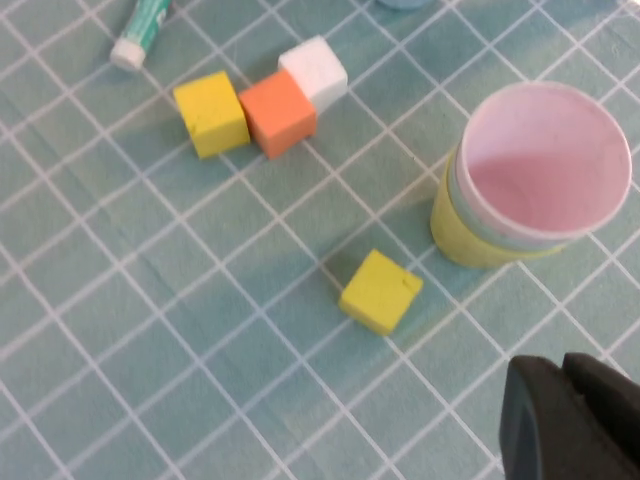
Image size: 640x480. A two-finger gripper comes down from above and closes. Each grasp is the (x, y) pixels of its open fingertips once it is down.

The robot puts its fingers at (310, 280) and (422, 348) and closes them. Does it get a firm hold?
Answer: Yes

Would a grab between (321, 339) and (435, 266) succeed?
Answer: No

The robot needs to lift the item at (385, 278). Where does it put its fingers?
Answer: [[337, 271], [416, 324]]

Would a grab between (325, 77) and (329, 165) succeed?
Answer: No

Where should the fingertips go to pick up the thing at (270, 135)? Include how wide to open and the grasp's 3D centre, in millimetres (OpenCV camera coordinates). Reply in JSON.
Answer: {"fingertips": [[247, 79], [251, 173]], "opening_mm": 66, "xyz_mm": [-47, -78, 392]}

